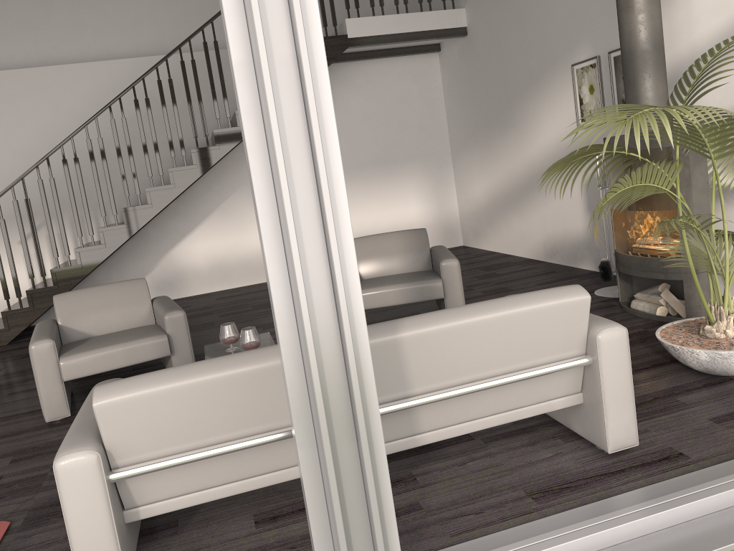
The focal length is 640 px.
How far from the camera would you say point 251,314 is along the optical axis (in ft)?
21.0

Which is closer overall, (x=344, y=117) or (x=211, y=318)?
(x=211, y=318)

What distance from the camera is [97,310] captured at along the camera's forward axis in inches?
179

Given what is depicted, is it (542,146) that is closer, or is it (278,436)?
(278,436)

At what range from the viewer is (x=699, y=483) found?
2.22 meters

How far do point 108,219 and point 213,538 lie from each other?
244 inches

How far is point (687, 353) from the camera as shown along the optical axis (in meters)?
3.10

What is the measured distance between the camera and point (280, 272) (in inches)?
66.7

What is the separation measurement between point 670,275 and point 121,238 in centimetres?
544

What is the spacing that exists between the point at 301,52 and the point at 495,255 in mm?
6467

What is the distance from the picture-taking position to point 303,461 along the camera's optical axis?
1.76 meters

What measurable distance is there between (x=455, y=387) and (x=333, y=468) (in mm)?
829

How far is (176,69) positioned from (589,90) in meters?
4.93

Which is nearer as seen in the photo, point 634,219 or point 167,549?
point 167,549

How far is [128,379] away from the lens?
6.75 ft

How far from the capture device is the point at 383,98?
8552mm

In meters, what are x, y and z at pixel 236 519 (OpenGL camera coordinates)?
(-0.51, -1.05, -2.48)

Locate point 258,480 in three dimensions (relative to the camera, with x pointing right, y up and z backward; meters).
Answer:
(-0.39, -0.82, -2.27)

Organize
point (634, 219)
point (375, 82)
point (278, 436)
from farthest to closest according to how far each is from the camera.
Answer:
point (375, 82), point (634, 219), point (278, 436)

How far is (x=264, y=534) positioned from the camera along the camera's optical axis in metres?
2.34

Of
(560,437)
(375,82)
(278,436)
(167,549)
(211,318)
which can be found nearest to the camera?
(278,436)

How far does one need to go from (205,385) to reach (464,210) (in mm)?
7004

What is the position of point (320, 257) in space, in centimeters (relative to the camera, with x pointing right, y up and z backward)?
(-12, -2, -164)
